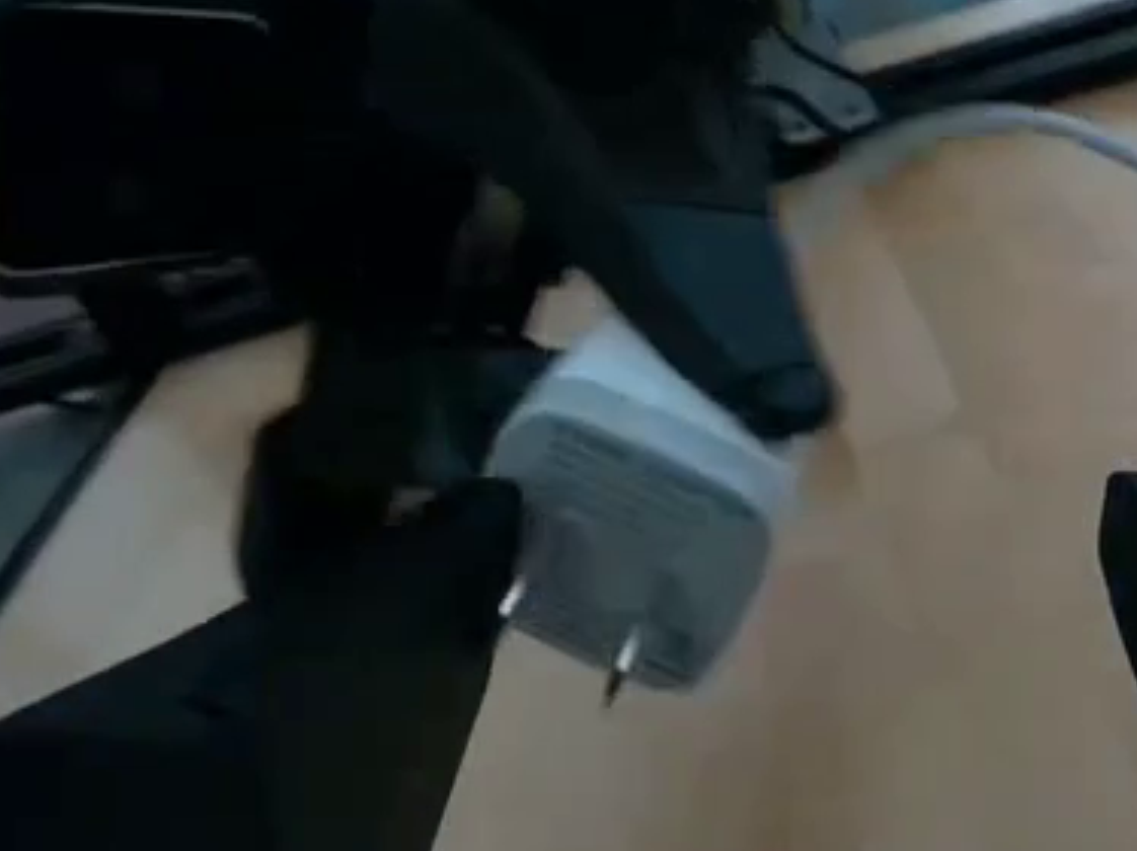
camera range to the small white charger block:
10cm
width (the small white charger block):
3cm
